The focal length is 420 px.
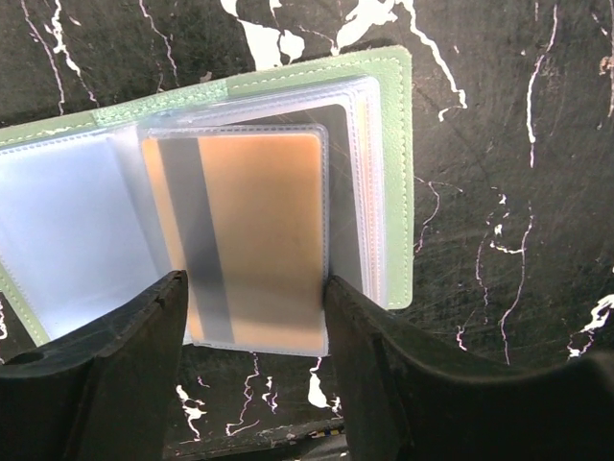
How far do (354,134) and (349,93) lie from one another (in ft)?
0.04

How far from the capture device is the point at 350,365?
3.98 inches

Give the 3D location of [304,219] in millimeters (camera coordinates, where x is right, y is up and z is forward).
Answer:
(-1, 4, 138)

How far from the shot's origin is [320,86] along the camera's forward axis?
12.9cm

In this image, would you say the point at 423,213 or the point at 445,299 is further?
the point at 445,299

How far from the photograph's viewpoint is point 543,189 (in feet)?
0.57

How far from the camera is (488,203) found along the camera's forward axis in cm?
17.2

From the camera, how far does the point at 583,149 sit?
167mm

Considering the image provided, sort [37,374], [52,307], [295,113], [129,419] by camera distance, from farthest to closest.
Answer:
[52,307], [295,113], [129,419], [37,374]

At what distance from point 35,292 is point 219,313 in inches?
2.73

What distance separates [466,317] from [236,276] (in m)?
0.11

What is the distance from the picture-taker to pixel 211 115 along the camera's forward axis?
12.4cm

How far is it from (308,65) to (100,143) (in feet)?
0.23

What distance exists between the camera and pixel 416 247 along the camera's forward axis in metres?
0.18

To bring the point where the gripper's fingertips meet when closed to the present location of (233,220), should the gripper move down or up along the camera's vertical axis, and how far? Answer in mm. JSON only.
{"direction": "up", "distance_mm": 23}

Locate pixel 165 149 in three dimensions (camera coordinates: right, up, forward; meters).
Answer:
(-0.044, 0.025, 0.124)

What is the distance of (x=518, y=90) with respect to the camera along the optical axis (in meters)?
0.15

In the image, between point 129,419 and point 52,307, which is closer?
point 129,419

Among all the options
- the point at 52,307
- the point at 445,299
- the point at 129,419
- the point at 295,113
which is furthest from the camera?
the point at 445,299

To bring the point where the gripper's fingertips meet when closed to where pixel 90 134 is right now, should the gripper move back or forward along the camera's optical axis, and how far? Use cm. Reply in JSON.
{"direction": "back", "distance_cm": 2.6}

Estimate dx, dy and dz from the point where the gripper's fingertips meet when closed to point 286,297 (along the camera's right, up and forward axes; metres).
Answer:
(0.011, -0.006, 0.007)

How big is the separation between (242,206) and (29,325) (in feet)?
0.34

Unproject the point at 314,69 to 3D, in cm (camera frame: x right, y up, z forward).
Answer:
(0.2, 5.1, 13.3)

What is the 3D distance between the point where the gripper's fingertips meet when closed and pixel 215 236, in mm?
22

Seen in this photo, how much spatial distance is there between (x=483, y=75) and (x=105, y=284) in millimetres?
154

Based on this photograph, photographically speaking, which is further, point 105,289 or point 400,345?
point 105,289

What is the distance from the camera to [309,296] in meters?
0.15
